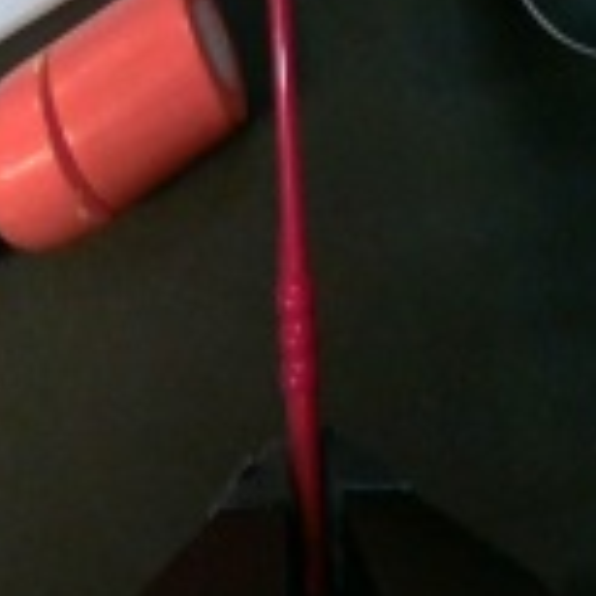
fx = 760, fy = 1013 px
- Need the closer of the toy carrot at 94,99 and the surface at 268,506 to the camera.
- The surface at 268,506.
